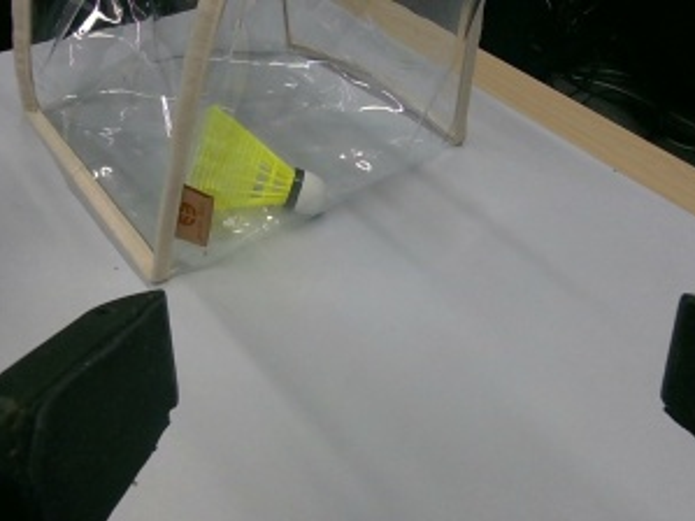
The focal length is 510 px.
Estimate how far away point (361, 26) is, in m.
0.502
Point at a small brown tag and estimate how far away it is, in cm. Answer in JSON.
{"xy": [196, 203], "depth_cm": 26.2}
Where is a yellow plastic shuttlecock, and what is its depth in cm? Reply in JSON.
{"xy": [240, 175], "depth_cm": 29.6}
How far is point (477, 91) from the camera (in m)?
0.444
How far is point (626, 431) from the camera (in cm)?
24.8
